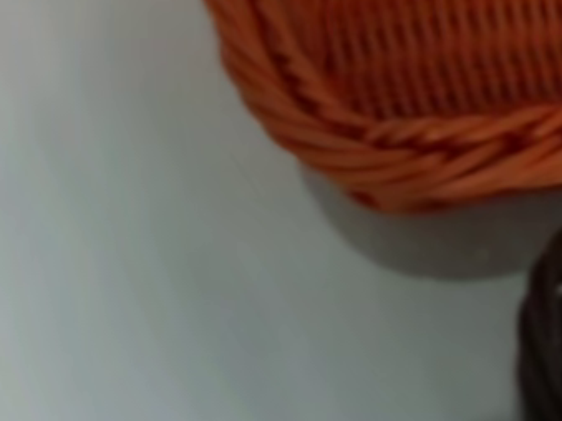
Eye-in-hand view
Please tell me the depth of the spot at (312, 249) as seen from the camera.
276 mm
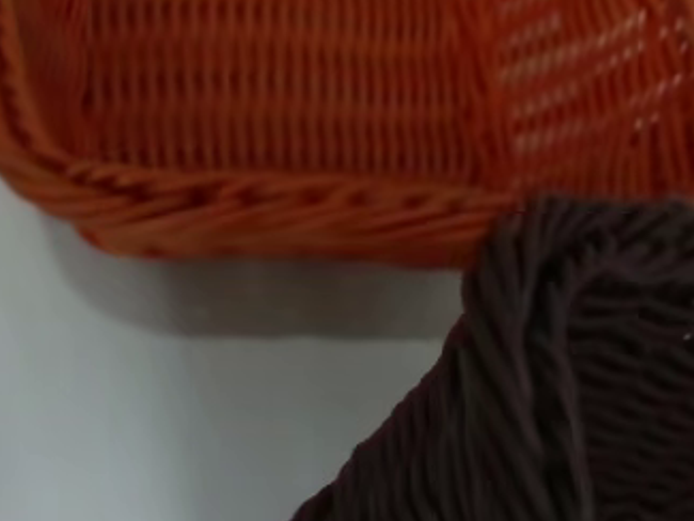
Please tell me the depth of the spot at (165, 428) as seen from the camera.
354 mm
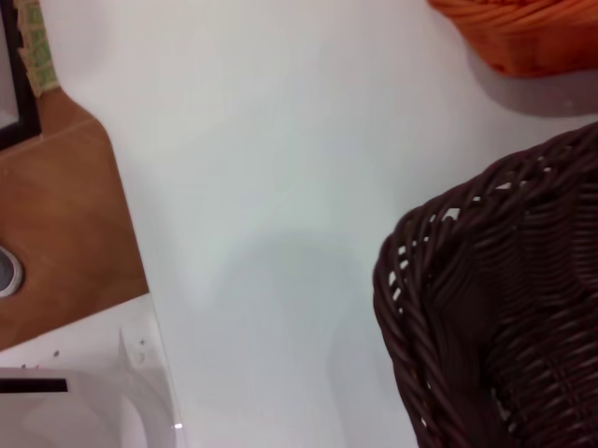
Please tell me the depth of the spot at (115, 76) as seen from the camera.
350 mm
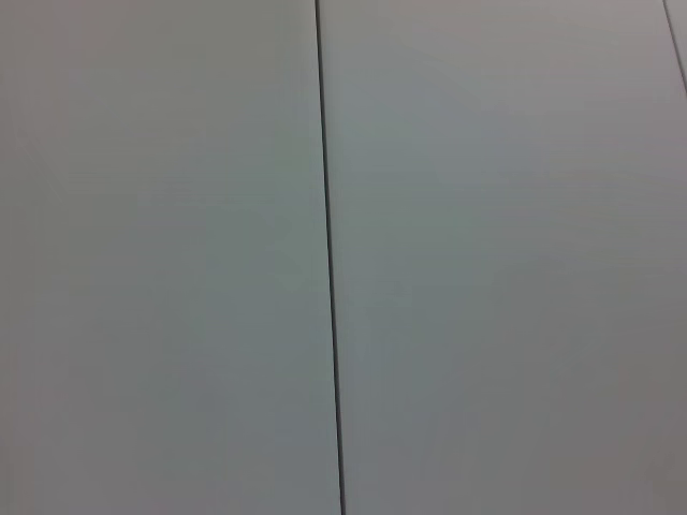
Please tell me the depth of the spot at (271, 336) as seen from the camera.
500 mm
